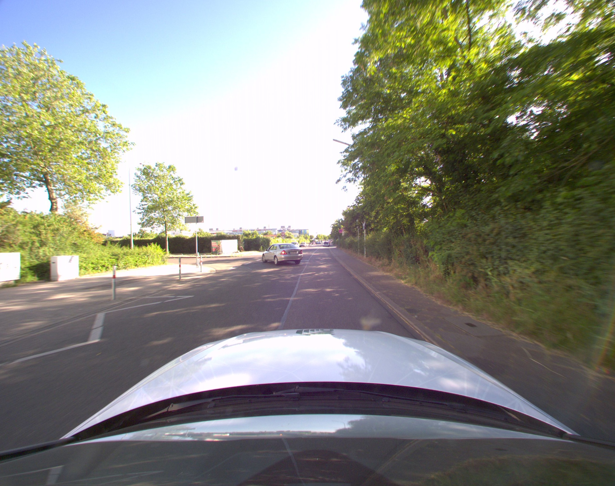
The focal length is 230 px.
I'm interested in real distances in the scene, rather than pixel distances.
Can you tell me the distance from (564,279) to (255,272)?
34.1 ft

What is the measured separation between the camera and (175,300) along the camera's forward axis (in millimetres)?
6221

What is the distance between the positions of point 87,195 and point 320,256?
60.5 feet

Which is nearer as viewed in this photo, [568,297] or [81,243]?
[568,297]

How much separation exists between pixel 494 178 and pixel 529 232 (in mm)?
3764

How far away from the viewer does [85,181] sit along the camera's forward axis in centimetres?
1552

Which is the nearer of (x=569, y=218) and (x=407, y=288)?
(x=569, y=218)

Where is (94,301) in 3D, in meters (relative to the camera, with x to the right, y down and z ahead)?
(-5.99, 1.64, 6.35)

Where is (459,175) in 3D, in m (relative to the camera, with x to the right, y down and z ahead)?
(5.56, -2.47, 8.64)

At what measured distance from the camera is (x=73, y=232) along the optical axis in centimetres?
1495

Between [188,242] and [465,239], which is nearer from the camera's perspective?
[465,239]

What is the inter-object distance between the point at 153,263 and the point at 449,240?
60.4 feet

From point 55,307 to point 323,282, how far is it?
7.27 metres

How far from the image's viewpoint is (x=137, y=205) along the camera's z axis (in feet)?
91.4

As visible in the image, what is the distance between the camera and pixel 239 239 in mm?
34992

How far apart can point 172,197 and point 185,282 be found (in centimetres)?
2127

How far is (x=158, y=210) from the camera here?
88.9 ft

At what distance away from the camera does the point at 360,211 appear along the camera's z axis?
12.2m

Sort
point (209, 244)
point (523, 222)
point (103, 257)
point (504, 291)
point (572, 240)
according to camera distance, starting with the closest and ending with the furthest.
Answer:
point (572, 240) < point (523, 222) < point (504, 291) < point (103, 257) < point (209, 244)

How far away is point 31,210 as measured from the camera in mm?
16263

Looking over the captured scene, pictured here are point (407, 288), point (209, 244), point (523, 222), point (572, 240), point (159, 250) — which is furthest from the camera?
point (209, 244)

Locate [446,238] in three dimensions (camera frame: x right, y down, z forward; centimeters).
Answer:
(354, -8, 605)

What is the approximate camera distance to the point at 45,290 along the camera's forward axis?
787 cm
